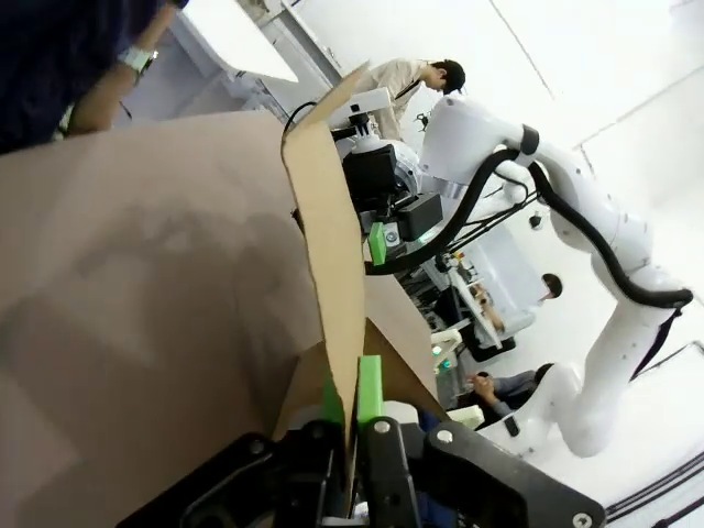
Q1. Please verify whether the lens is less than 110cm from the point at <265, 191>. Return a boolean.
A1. true

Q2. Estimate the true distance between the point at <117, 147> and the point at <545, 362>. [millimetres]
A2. approx 3301mm

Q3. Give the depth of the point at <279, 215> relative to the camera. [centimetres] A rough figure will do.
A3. The point at <279, 215> sits about 53cm away.

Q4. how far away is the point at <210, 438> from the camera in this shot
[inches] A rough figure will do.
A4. It's about 10in away.

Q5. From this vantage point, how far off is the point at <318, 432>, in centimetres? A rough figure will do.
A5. Estimated at 11cm.

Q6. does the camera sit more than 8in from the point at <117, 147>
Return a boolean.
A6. true

